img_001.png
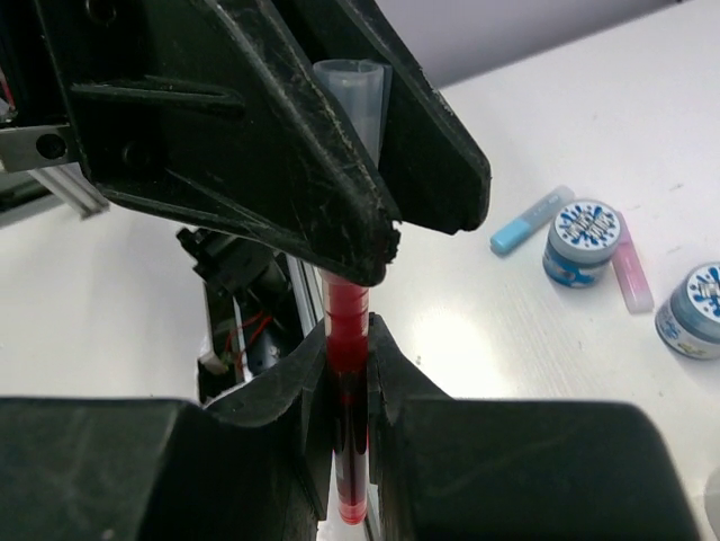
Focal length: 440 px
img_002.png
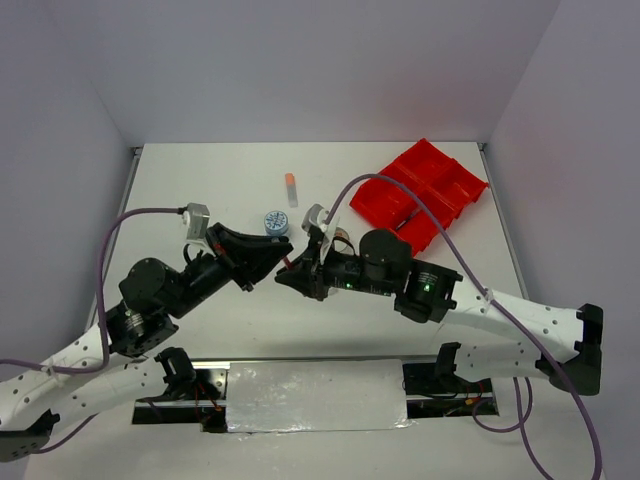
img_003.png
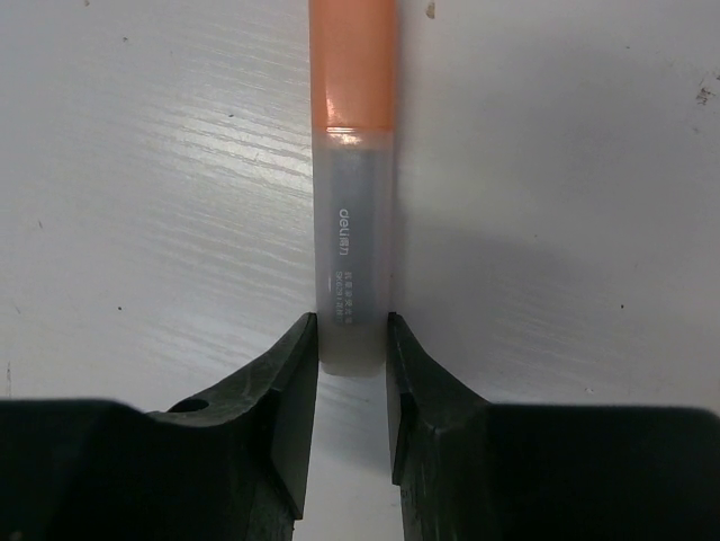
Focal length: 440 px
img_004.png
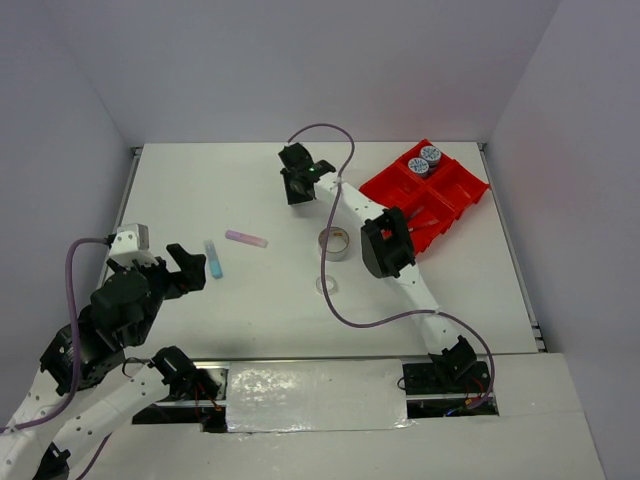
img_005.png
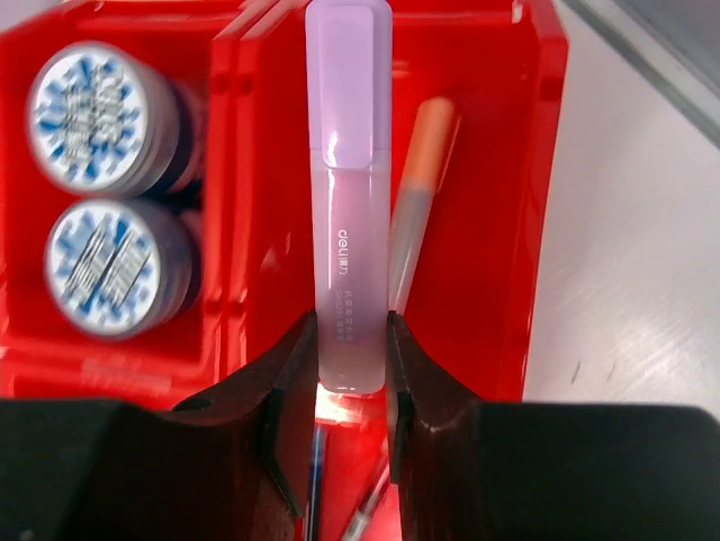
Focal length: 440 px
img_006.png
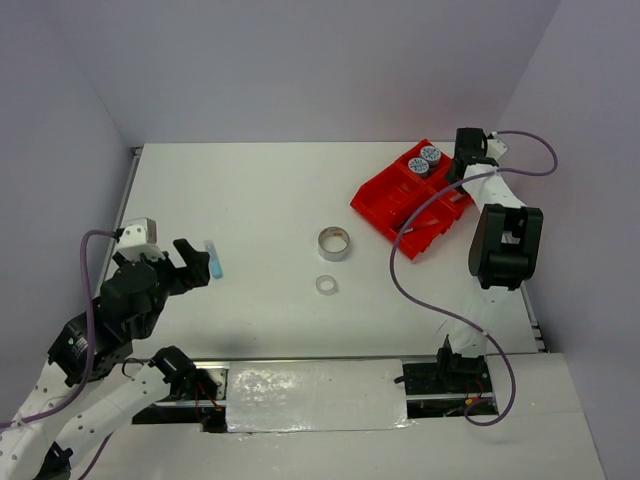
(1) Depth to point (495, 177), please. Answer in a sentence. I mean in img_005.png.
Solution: The distance from the camera to point (495, 177) comes out to 22.7 centimeters.
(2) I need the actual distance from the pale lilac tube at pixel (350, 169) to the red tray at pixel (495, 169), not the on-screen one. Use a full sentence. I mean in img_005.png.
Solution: The distance from the pale lilac tube at pixel (350, 169) to the red tray at pixel (495, 169) is 12.8 centimeters.
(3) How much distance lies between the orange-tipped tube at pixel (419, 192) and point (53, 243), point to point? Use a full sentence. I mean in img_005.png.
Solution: A straight line from the orange-tipped tube at pixel (419, 192) to point (53, 243) would be 17.2 centimeters long.
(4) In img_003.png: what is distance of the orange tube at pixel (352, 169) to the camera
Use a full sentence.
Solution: The depth at the orange tube at pixel (352, 169) is 12.7 centimeters.
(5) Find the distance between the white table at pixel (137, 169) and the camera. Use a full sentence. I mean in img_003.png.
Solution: From where the picture was taken, the white table at pixel (137, 169) is about 14.4 centimeters away.
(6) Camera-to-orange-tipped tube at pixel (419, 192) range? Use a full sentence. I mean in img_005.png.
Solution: From the lens, the orange-tipped tube at pixel (419, 192) is about 21.8 centimeters away.
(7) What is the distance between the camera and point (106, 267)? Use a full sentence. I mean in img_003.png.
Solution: Relative to the camera, point (106, 267) sits at a depth of 15.4 centimeters.
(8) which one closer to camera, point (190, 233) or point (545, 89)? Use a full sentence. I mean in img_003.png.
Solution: Of point (545, 89) and point (190, 233), the one nearer the lens is point (545, 89).
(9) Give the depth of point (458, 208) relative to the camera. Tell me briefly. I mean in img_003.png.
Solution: Point (458, 208) is at a depth of 13.6 centimeters.
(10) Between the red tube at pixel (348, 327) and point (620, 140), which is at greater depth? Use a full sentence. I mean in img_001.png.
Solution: In terms of distance to the camera, between the red tube at pixel (348, 327) and point (620, 140) the larger belongs to point (620, 140).
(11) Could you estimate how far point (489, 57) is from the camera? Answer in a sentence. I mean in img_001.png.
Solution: The distance from the camera to point (489, 57) comes out to 70.8 centimeters.
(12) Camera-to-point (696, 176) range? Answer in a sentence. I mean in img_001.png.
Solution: The distance from the camera to point (696, 176) comes out to 50.3 centimeters.
